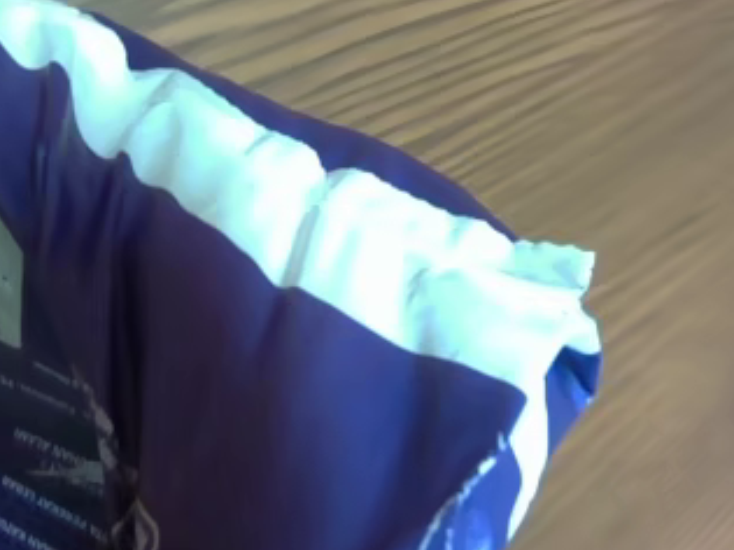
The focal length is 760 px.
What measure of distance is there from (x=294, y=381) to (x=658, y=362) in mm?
328

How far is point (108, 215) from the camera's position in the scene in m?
0.084

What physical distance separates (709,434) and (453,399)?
0.366 meters

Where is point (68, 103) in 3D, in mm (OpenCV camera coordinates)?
(-37, -21, 89)

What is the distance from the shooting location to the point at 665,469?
0.377 m

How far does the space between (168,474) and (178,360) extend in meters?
0.011

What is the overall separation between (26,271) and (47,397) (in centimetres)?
2.0

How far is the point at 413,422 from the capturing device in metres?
0.071

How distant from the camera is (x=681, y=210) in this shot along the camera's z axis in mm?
366

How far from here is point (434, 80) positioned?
280 mm

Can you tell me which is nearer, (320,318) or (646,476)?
(320,318)

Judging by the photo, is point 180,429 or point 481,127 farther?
point 481,127

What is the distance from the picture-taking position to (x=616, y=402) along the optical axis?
1.161ft

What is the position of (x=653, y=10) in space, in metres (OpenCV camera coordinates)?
(0.126, -0.117, 0.343)

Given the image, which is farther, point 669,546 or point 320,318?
point 669,546

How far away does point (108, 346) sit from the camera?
81 millimetres

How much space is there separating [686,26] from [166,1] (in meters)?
0.248

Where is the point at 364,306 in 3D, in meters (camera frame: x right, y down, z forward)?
(0.000, 0.003, 0.077)

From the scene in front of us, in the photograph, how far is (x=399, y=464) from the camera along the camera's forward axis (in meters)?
0.070

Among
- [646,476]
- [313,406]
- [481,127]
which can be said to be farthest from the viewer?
[646,476]

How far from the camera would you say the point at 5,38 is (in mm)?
93

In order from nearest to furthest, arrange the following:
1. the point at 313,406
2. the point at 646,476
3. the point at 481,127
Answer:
the point at 313,406 → the point at 481,127 → the point at 646,476

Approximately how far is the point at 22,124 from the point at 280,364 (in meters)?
0.047
